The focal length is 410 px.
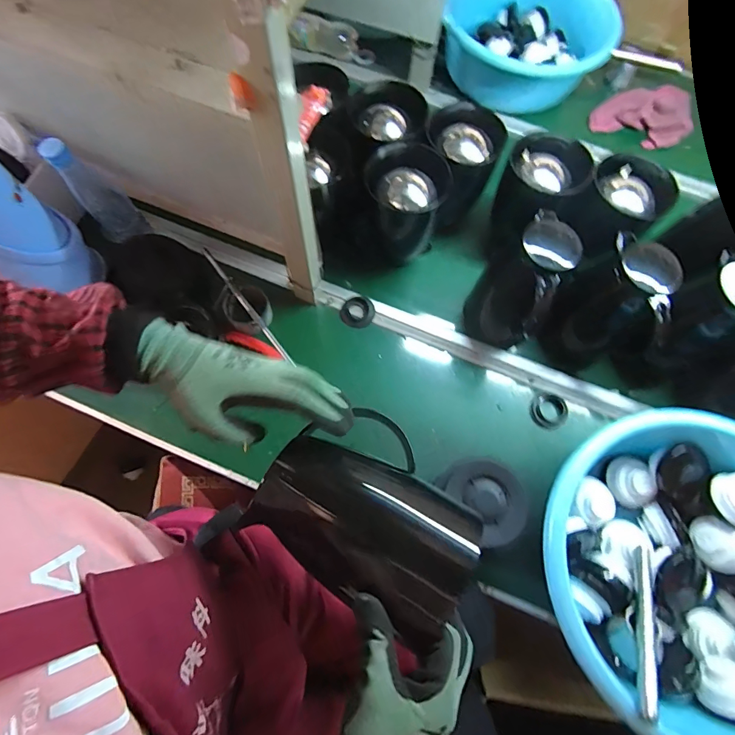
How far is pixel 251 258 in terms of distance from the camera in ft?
2.483

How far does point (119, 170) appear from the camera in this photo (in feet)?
2.260

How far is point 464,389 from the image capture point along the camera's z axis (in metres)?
0.714

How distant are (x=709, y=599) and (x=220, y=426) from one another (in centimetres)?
72.9

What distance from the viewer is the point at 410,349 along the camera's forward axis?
0.731 m

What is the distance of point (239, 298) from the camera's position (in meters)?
0.686

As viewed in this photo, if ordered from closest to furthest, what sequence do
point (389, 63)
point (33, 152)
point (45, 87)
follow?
point (45, 87) < point (33, 152) < point (389, 63)

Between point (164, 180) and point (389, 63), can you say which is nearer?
point (164, 180)

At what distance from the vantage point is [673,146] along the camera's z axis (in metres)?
0.909

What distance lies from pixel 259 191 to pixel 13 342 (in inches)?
15.16

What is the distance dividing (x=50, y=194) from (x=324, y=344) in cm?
54.3

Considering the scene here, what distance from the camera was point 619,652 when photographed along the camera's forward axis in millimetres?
522

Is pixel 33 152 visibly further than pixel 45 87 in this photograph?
Yes

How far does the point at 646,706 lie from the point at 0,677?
571 millimetres

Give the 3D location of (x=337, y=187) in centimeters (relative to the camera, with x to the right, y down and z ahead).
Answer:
(-5.1, -30.5, 69.0)

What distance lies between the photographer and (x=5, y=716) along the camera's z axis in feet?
0.581

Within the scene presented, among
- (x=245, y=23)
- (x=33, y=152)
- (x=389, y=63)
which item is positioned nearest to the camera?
(x=245, y=23)

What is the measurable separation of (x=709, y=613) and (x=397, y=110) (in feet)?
2.981

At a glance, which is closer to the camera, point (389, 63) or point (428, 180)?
point (428, 180)

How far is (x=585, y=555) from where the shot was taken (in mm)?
574

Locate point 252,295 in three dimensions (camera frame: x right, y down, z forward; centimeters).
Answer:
(-19.8, -12.4, 70.5)

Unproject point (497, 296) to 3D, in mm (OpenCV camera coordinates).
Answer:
(210, -116, 660)

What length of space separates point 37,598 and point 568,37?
127.3 cm
